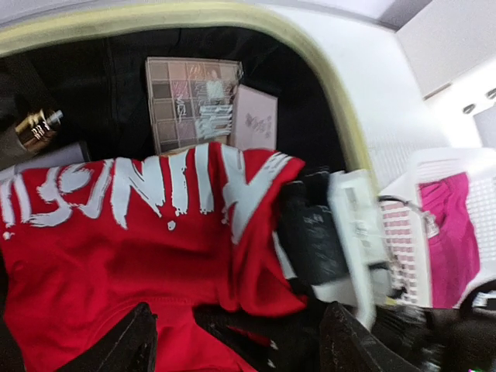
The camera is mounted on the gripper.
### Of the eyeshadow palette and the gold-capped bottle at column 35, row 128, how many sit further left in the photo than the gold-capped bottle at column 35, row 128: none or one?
None

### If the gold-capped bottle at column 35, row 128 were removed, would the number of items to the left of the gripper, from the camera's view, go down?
Yes

